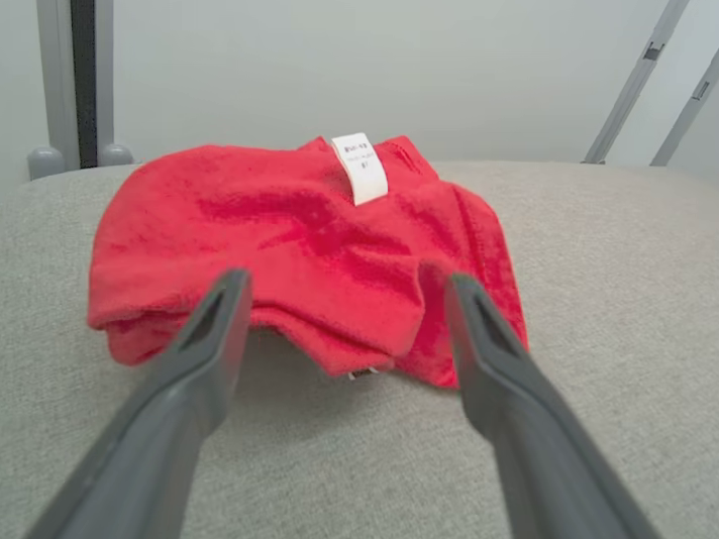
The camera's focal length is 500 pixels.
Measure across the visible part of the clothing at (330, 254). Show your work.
True size ≈ 18.7 cm
Edges: (96, 238), (511, 268)
Apparent size = √((511 - 96)² + (268 - 238)²) = 416 px
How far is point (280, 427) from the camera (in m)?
0.207
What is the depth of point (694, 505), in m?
0.215
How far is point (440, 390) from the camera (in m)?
0.237
